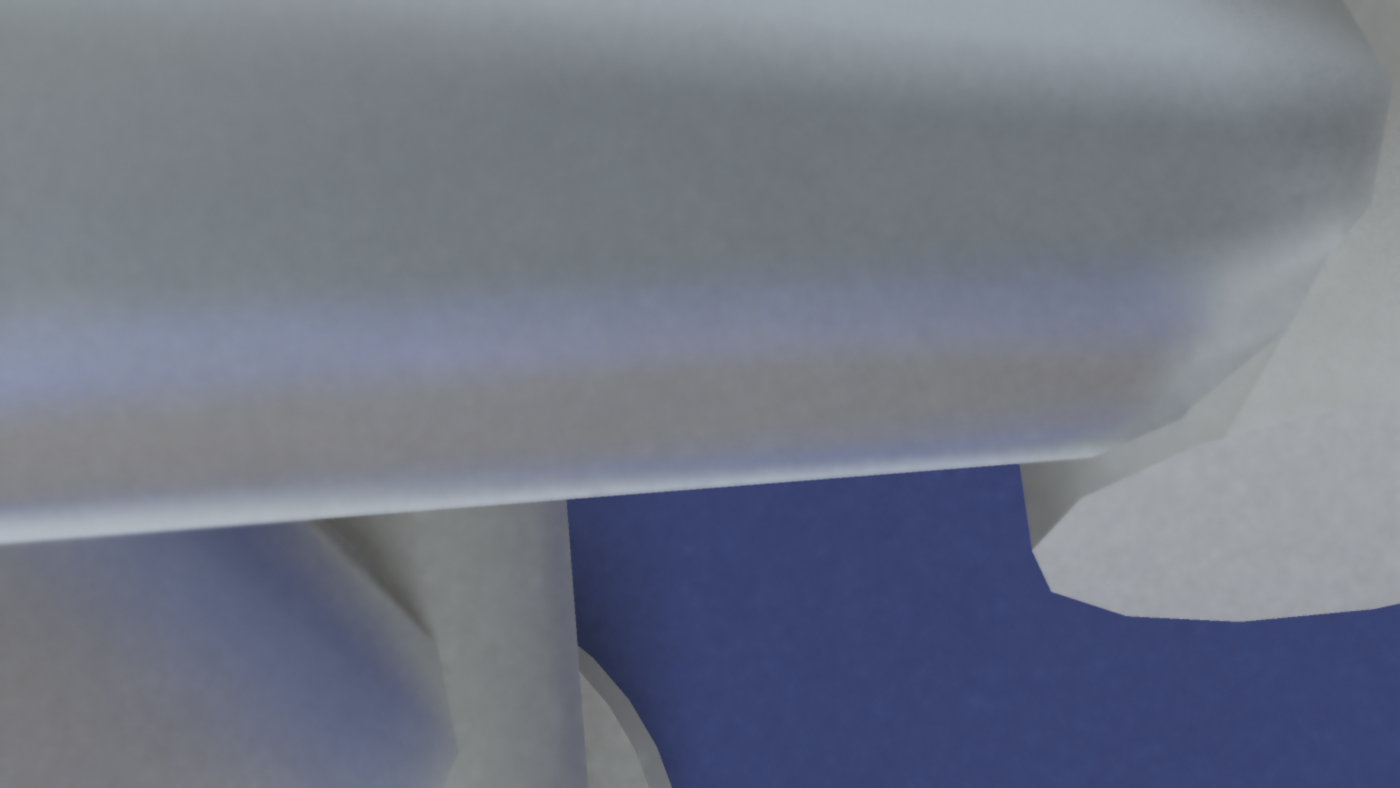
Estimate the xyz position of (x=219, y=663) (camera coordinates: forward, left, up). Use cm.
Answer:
(29.2, 5.3, -3.0)

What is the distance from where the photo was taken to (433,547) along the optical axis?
0.381 m

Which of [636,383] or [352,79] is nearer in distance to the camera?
[352,79]

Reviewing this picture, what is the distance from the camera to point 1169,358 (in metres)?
0.305

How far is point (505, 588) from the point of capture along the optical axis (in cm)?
38.9

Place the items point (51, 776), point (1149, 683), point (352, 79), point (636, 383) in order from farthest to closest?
point (1149, 683)
point (51, 776)
point (636, 383)
point (352, 79)

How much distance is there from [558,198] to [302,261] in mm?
26

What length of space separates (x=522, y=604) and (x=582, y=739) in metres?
0.027

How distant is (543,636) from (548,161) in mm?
171

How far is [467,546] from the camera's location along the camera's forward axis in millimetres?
386

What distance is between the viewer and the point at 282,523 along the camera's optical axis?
316 mm

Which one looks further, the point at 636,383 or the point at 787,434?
the point at 787,434

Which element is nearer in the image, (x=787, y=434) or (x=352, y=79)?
(x=352, y=79)

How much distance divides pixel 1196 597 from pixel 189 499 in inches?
7.27

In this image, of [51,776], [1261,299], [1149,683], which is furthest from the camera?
[1149,683]

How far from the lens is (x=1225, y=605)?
1.246 ft

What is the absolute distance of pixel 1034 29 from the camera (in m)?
0.281

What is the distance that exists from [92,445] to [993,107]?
104 millimetres

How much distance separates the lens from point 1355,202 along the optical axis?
31.5 centimetres

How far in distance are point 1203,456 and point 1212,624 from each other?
0.654ft

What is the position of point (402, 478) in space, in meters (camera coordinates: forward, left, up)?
(0.245, 0.028, -0.008)

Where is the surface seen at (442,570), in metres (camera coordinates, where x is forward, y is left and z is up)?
(0.380, 0.037, -0.025)

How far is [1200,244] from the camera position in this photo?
0.298 metres
